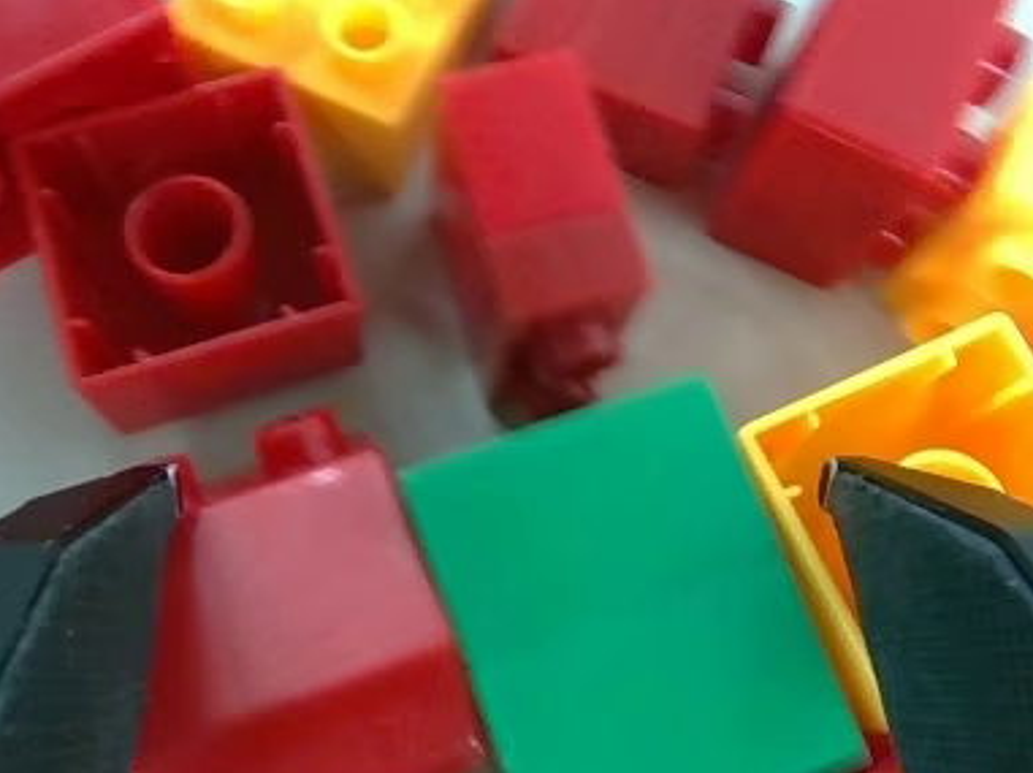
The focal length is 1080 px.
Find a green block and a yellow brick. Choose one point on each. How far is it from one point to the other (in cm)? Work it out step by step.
Green block: pixel (649, 668), depth ≈ 9.6 cm
Yellow brick: pixel (963, 408), depth ≈ 11.4 cm
Gap across the image ≈ 4.4 cm
Depth gap = 11.4 - 9.6 = 1.8 cm
Total distance = sqrt(gap across the image^2 + depth gap^2) = sqrt(4.4^2 + 1.8^2) = 4.8 cm
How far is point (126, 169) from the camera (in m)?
0.12
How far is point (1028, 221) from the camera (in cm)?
11.5
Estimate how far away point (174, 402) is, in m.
0.12
